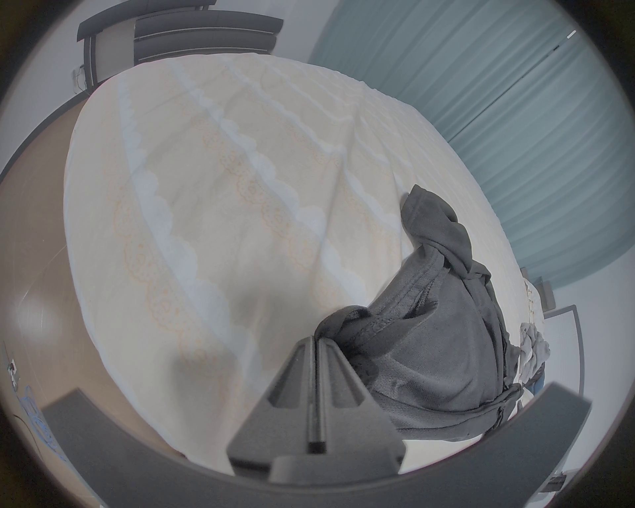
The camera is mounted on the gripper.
> So how far away from us is point 235,326 in this picture, in mm? Roughly is fine.
77
> What's the 3D distance point 384,258 to point 236,219, in mm? Roughly is fine.
113
> please estimate depth for point 170,226
Report lengths in mm. Roughly is fine.
77
> How far is point 207,158 to point 235,326, in mm? Roughly is fine.
111
> Point 450,263 closer than point 207,158?
no
> Estimate the camera's range to point 236,219. Report lengths in mm. Roughly is fine.
94
> Estimate depth: point 384,258. Report lengths in mm. Roughly is fine.
136
